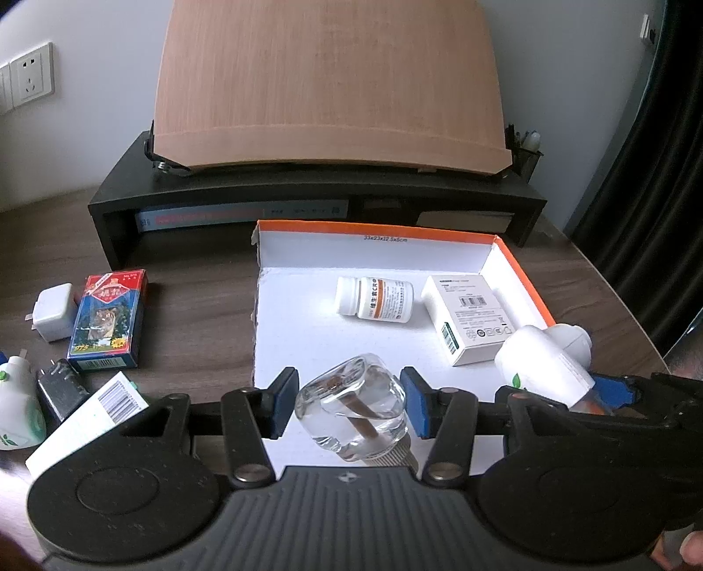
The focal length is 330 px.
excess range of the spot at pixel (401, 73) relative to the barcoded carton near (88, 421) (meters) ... 0.15
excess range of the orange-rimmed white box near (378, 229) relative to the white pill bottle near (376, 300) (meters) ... 0.04
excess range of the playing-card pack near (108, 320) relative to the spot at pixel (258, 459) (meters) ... 0.13
